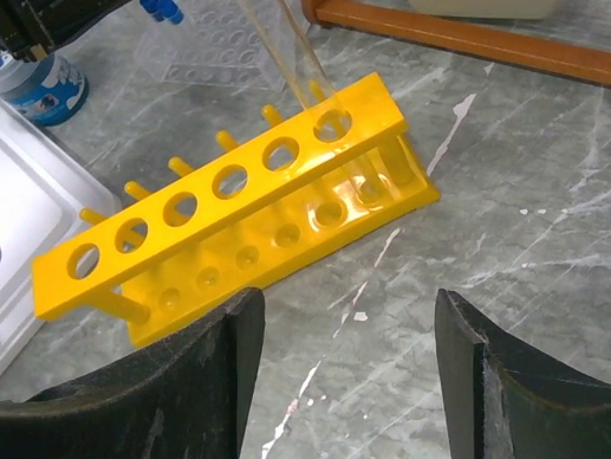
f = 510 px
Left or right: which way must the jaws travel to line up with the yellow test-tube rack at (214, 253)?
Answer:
My answer: left.
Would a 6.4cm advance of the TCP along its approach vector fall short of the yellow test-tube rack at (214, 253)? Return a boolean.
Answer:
True
